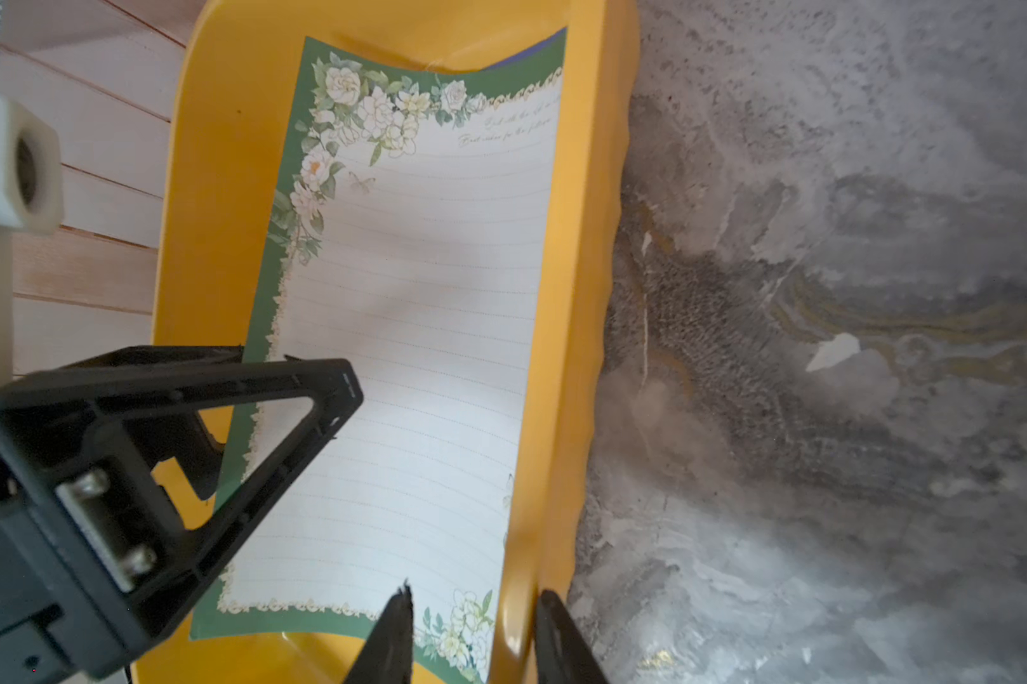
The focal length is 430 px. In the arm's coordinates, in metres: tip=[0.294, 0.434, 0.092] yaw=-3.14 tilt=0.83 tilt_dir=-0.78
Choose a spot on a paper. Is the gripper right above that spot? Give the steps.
Paper: at (400, 271)
Spot straight below the gripper: (604, 541)
Error right in the image ≈ -0.087 m
Error up in the image ≈ 0.103 m
Image right, in the arm's axes = (cos(yaw), sin(yaw)) = (cos(-3.14), sin(-3.14)) = (-1.000, -0.002)
Image up, in the arm's axes = (-sin(yaw), cos(yaw)) = (0.002, -1.000)
Move = error right × image right + error up × image up = -0.087 × (-1.000, -0.002) + 0.103 × (0.002, -1.000) = (0.087, -0.103) m
Target = tip + move = (0.294, 0.434) + (0.087, -0.103) = (0.381, 0.331) m
Length of the move = √(0.087² + (-0.103)²) = 0.135 m
Lined up (within 0.02 m)? 0.135 ≥ 0.02, so no
